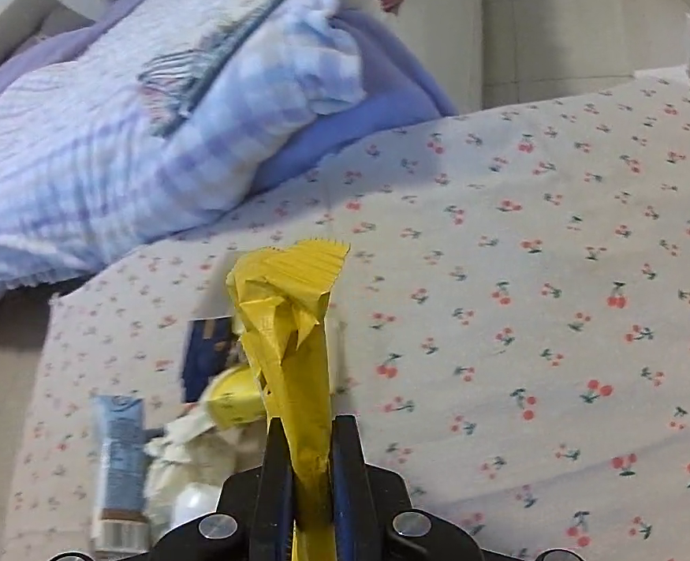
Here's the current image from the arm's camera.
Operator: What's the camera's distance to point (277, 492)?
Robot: 8.2 cm
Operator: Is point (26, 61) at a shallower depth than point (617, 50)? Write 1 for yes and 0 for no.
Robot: 0
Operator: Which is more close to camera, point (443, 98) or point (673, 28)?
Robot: Point (443, 98)
